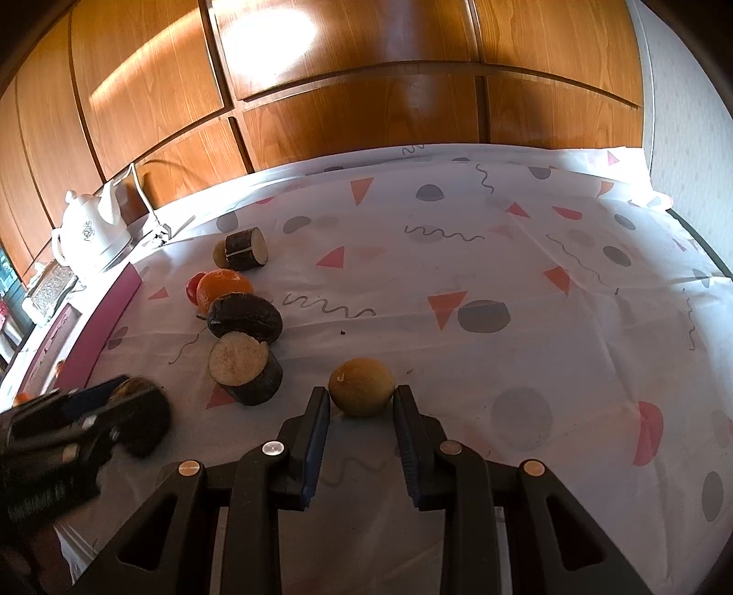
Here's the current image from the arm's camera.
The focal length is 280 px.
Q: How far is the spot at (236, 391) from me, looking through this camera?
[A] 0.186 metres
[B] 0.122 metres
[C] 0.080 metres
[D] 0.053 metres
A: [B] 0.122 metres
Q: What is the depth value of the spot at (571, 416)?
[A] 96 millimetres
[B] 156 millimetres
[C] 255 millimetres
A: [A] 96 millimetres
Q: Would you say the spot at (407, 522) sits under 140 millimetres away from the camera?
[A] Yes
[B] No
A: [A] Yes
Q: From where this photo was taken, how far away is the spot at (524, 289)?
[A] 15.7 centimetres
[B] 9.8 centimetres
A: [A] 15.7 centimetres
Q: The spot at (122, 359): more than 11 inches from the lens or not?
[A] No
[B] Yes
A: [A] No
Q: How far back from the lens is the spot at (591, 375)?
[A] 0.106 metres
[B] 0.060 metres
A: [A] 0.106 metres
